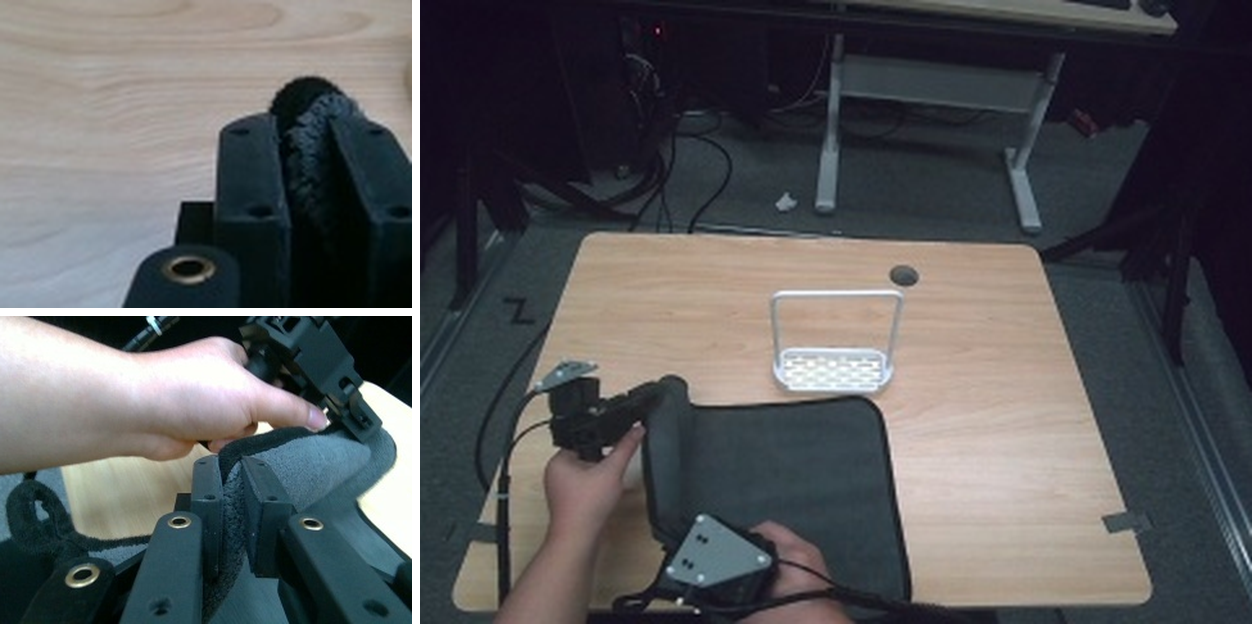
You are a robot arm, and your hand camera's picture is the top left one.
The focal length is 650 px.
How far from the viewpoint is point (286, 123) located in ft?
0.34

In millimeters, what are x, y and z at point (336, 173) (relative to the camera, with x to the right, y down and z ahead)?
(19, 3, 92)

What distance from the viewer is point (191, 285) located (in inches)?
2.58

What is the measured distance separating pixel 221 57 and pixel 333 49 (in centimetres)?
5.8

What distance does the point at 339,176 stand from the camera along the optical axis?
0.09m

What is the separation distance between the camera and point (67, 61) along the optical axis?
0.679 ft

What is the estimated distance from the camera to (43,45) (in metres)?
0.21

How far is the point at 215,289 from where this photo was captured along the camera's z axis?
0.07 meters

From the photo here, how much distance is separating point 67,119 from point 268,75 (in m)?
0.08

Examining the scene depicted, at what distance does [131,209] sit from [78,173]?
0.060ft

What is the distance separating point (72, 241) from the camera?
17.3 centimetres

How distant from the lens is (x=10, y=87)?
193 millimetres

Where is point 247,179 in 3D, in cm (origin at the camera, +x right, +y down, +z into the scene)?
(0.5, 0.3, 8.3)

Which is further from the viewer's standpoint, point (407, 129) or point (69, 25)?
point (407, 129)

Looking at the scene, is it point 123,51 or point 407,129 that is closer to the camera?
point 123,51

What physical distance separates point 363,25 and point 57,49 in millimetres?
144

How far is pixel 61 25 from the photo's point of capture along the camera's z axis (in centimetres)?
21.5

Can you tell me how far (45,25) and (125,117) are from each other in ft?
0.14

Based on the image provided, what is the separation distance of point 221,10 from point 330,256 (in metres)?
0.18

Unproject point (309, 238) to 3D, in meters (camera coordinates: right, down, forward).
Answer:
(0.015, 0.012, 0.092)
